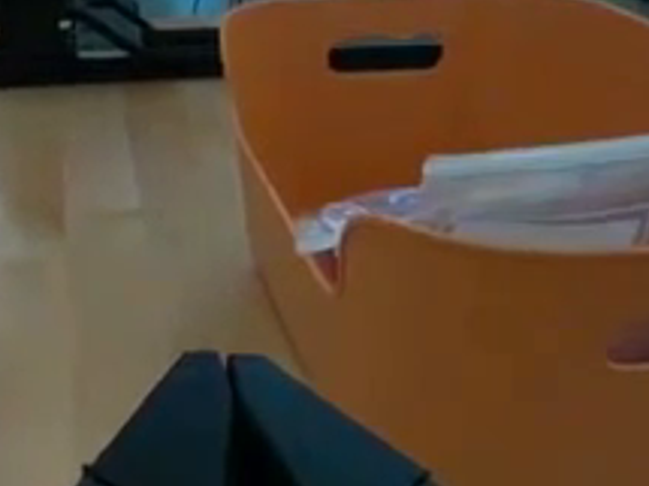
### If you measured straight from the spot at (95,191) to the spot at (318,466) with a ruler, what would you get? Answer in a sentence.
distance from the spot at (95,191) to the spot at (318,466) is roughly 500 millimeters

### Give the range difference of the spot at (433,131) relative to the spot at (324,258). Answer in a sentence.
The range offset of the spot at (433,131) beyond the spot at (324,258) is 219 millimeters.

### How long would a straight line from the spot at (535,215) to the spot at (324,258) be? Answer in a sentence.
From the spot at (535,215) to the spot at (324,258) it is 75 millimeters.

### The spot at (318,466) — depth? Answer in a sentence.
In camera coordinates, the spot at (318,466) has a depth of 78 millimeters.

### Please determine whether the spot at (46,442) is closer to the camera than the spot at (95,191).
Yep.

